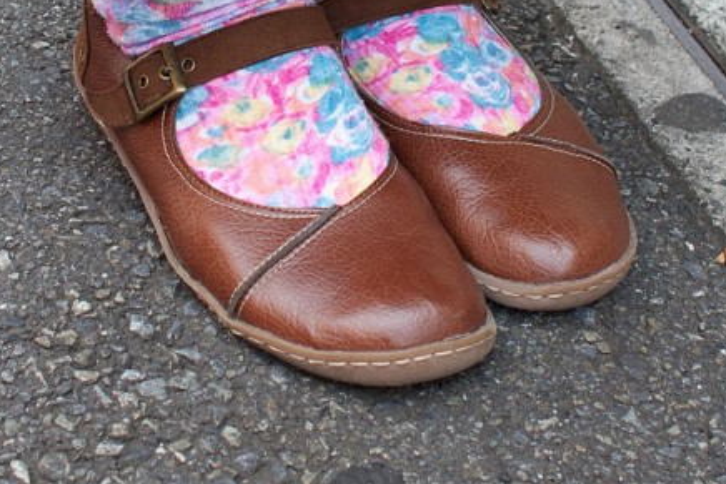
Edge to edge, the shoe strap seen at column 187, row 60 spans 1.8 centimeters.
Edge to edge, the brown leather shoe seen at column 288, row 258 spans 9.1 centimeters.
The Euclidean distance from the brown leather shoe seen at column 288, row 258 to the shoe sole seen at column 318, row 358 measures 4.2 centimeters.
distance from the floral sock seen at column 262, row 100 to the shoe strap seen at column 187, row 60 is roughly 3.5 centimeters
